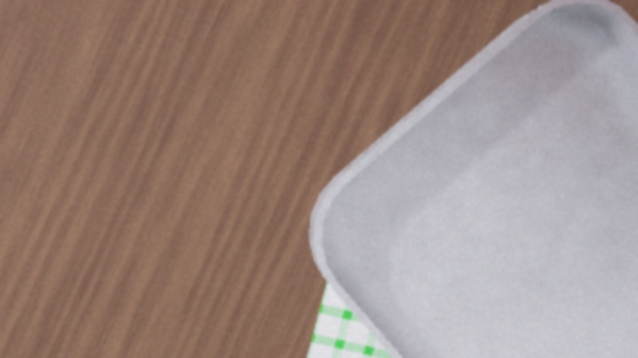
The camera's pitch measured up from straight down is 5°.
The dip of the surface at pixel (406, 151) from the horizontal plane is 0°.
